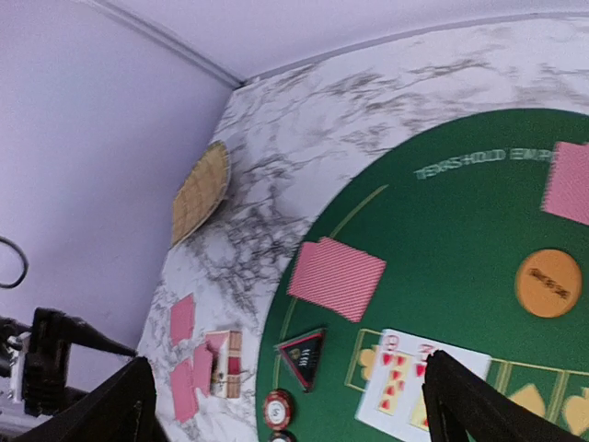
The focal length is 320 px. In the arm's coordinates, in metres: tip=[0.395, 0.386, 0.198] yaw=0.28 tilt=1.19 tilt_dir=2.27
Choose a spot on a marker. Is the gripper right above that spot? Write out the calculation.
Marker: pixel (303, 356)
Going straight down, the gripper lands at: (457, 371)
Offset right in the picture ~ -0.156 m
Offset up in the picture ~ 0.037 m
Picture right, in the arm's axes = (cos(yaw), sin(yaw)) = (cos(0.28), sin(0.28)) = (0.961, 0.276)
Picture up, in the arm's axes = (-sin(yaw), cos(yaw)) = (-0.276, 0.961)
Move = offset right * picture right + offset up * picture up = -0.156 * (0.961, 0.276) + 0.037 * (-0.276, 0.961) = (-0.160, -0.007) m
Goal = tip + move = (0.395, 0.386) + (-0.160, -0.007) = (0.235, 0.379) m
Distance to move = sqrt((-0.160)**2 + (-0.007)**2) = 0.160 m
Lined up (within 0.02 m)? 0.160 >= 0.02, so no
